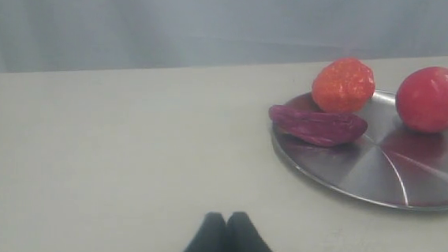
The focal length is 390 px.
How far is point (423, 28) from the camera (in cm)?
86.0
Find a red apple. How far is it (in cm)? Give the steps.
Location: (432, 95)
Edge pixels: (417, 71), (447, 127)
Size in pixels = sqrt((447 - 417)^2 + (127 - 71)^2) = 64 px
Physical size: about 7.5 cm
Depth = focal length * physical size / size in pixels = 390 * 7.5 / 64 = 45.7 cm
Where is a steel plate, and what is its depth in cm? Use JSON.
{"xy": [397, 167], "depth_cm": 43.0}
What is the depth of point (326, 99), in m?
0.503
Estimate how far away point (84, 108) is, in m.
0.554
